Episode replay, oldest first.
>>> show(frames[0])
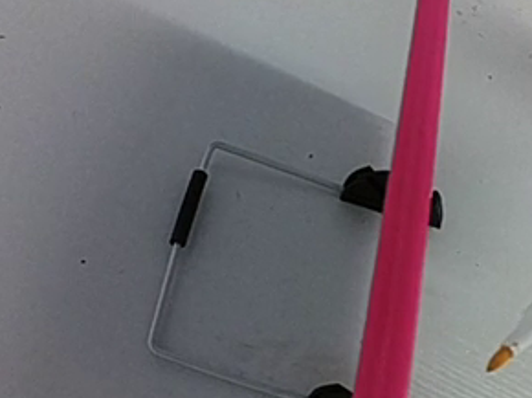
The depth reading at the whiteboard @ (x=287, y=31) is 524 millimeters.
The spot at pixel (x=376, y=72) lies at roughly 521 millimeters from the camera.
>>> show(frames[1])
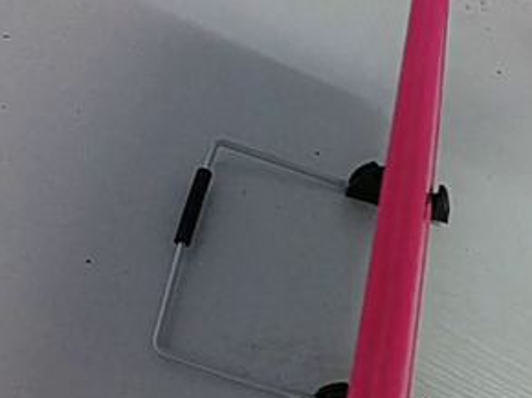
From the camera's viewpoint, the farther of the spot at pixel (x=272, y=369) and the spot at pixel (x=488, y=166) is the spot at pixel (x=488, y=166).
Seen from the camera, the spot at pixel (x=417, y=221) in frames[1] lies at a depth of 82 millimeters.
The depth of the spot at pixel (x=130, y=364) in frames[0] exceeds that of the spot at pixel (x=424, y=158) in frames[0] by 257 millimeters.
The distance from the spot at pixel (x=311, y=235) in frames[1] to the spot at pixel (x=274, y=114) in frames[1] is 103 millimeters.
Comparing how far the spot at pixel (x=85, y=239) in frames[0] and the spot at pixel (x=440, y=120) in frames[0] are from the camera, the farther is the spot at pixel (x=440, y=120) in frames[0].
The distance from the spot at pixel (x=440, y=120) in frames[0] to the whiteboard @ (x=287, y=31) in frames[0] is 151 millimeters.
